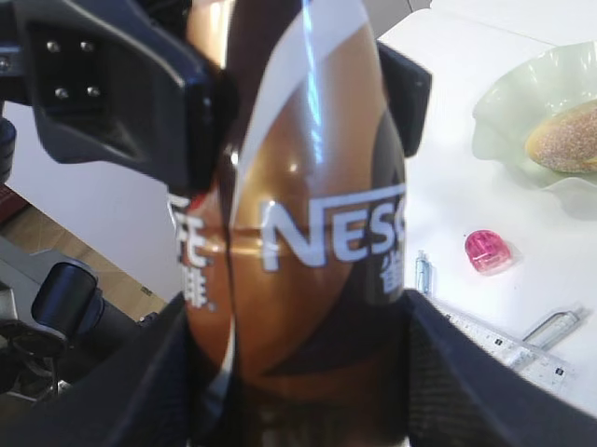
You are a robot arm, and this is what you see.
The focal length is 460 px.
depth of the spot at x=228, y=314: 8.9 cm.
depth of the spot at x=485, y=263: 45.6 cm.
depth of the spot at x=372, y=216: 9.0 cm.
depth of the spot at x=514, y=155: 52.1 cm.
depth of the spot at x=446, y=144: 60.5 cm.
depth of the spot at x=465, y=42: 72.6 cm.
